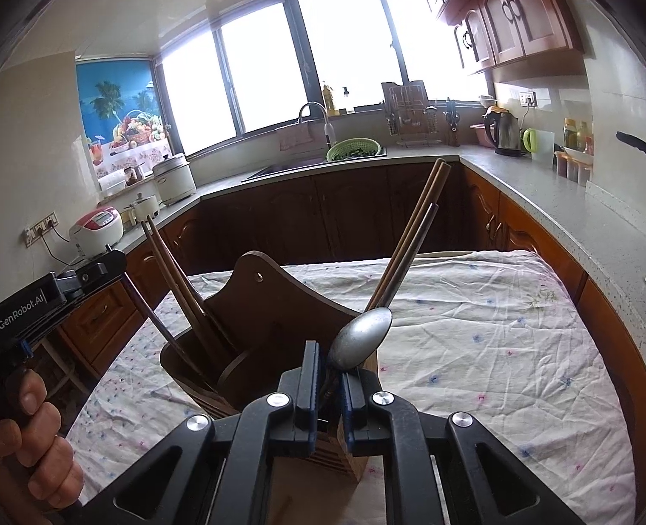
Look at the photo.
Estimate the real-world distance between the dark wooden holder at pixel [266, 303] and the spot at pixel [487, 281]. Round it. Write numbers in words. Answer: one foot
How far apart, point to point, are the spot at pixel [327, 228] and the metal spoon at pixel [362, 338]? Round it. Write numbers in words. Answer: four feet
From the floral cloth at pixel [487, 350], how far is the spot at pixel [233, 141]? Round it. Write numbers in words. Answer: seven feet
The spot at pixel [487, 281] is how far from the camera? Round it. Write numbers in words. Answer: one foot
Guess how far the spot at pixel [233, 141] is from the lens. Round it. Write numbers in words. Answer: six feet
Depth-wise, the spot at pixel [327, 228] or the metal spoon at pixel [362, 338]: which comes first? Answer: the metal spoon at pixel [362, 338]
Compare the depth of the floral cloth at pixel [487, 350] and the spot at pixel [359, 201]; which is closer to the camera? Answer: the floral cloth at pixel [487, 350]
